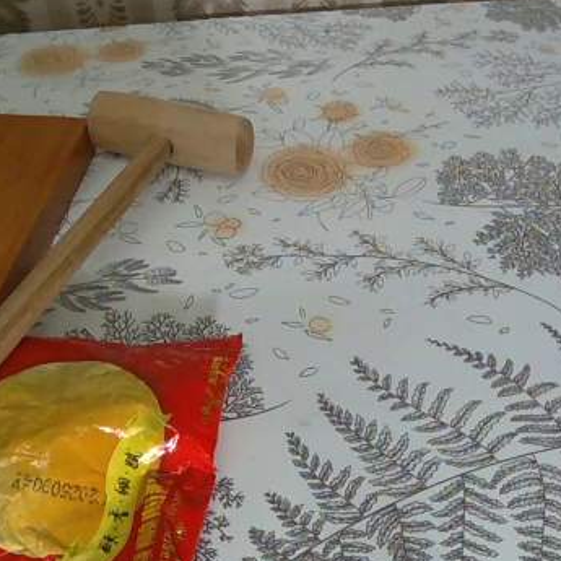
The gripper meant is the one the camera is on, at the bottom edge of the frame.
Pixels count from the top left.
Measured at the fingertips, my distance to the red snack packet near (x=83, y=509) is 9.4cm.
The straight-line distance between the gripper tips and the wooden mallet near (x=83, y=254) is 15.9cm.
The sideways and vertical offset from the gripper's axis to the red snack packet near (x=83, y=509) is 4.8cm left and 5.3cm down.
